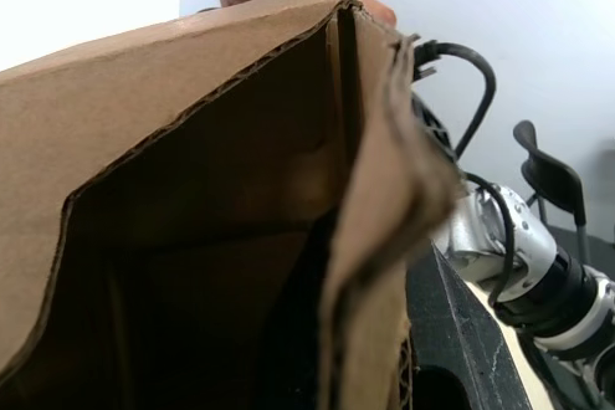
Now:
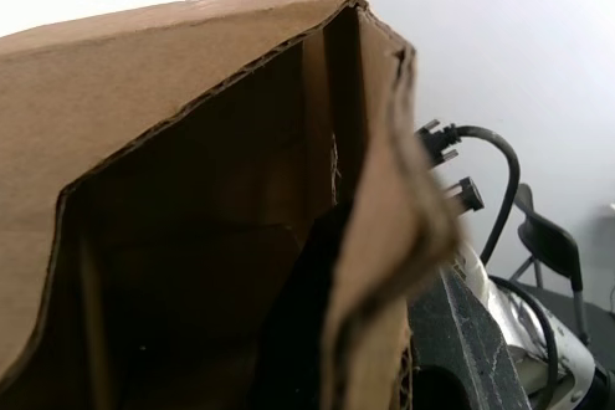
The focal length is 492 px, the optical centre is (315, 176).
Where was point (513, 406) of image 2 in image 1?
on the gripper
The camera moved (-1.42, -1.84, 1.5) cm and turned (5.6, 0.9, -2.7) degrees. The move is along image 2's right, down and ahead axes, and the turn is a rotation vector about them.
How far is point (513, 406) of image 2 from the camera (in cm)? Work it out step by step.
Same point in image 1: it moves with the camera, so can't triangulate
Depth by eye ≈ 6.0 cm
